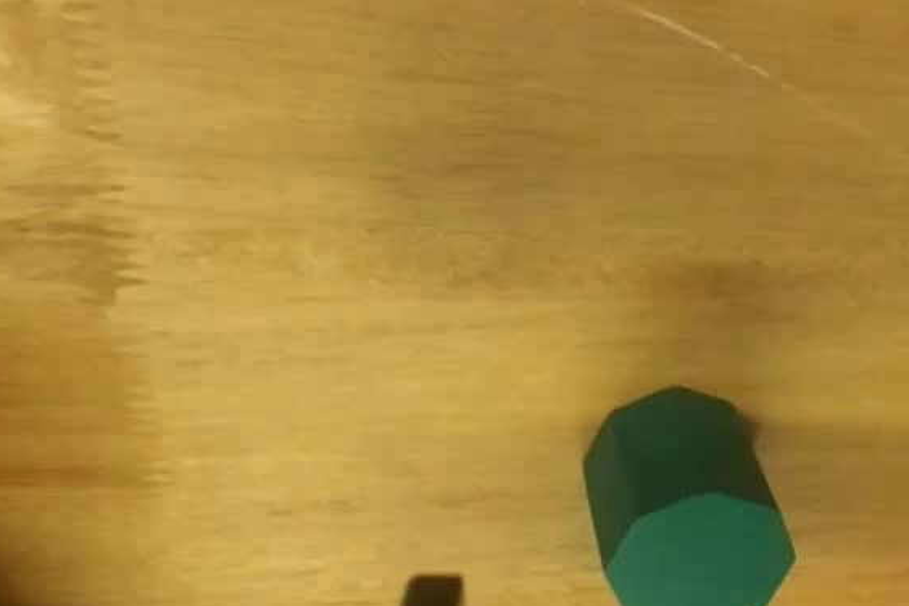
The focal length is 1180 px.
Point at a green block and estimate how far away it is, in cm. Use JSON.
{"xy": [689, 527], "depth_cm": 23.5}
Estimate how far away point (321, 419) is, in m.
0.26
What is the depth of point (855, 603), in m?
0.31
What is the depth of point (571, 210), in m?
0.23
